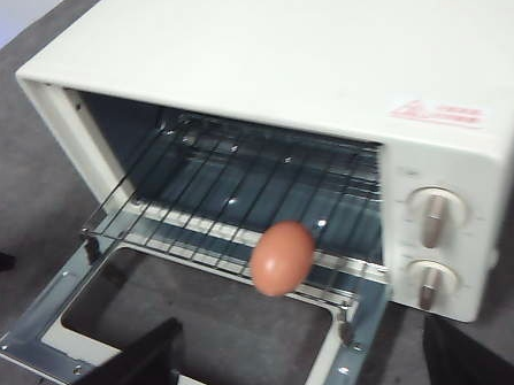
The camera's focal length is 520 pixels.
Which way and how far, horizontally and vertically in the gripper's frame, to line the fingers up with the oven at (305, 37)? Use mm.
Right 2 millimetres / up 53 millimetres.

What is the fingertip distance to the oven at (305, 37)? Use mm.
Around 284 millimetres.

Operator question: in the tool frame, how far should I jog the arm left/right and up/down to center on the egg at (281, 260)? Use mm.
Left 16 millimetres / down 96 millimetres.

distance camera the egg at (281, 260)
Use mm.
Around 370 millimetres.

